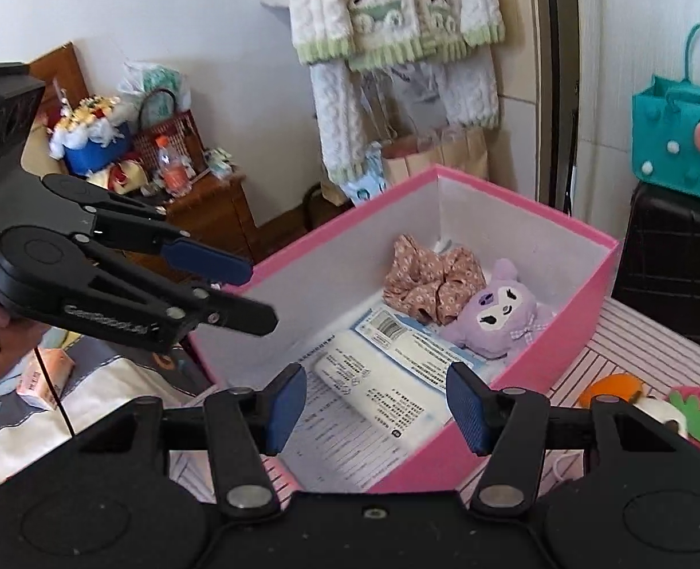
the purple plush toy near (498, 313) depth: 13.9 inches.
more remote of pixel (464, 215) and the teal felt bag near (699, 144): The teal felt bag near (699, 144).
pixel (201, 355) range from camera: 11.4 inches.
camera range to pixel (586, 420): 3.2 inches.
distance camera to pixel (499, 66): 44.3 inches.
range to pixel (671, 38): 24.5 inches.
